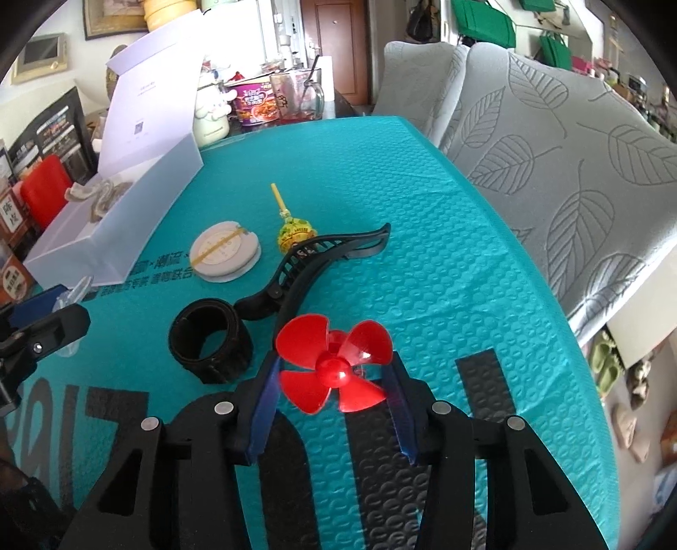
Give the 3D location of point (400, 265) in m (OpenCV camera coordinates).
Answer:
(0.043, -0.015, 0.162)

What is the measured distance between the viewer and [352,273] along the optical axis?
6.39 inches

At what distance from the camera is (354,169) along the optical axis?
0.239 metres

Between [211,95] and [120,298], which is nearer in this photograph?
[120,298]

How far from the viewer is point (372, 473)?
9.2cm

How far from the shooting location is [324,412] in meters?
0.112

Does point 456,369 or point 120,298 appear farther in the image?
point 120,298

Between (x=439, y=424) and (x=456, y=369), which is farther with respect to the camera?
(x=456, y=369)

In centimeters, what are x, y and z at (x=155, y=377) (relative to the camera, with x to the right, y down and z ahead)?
(-10.7, 5.4, 12.4)

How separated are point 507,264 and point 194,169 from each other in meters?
0.363

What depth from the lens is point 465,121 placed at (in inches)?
12.83

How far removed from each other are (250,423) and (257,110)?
1.782ft

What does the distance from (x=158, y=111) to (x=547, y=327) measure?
50.3 cm

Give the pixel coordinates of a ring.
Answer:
(240, 348)

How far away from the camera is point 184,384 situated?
0.400 feet

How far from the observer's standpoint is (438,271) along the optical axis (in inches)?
6.09

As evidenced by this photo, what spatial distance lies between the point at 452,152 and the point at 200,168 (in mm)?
398

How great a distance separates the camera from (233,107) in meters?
0.415
